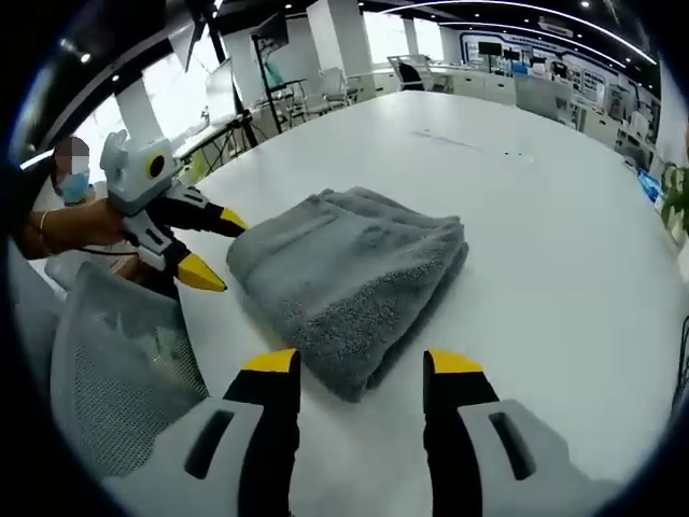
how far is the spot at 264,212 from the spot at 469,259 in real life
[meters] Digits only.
0.306

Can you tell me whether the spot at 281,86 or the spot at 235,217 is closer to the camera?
spot at 235,217

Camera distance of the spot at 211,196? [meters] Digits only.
0.467

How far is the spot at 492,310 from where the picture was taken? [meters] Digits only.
0.171

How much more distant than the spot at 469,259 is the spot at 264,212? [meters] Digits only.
0.134

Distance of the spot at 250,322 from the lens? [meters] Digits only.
0.211

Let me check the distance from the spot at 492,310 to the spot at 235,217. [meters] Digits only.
0.283

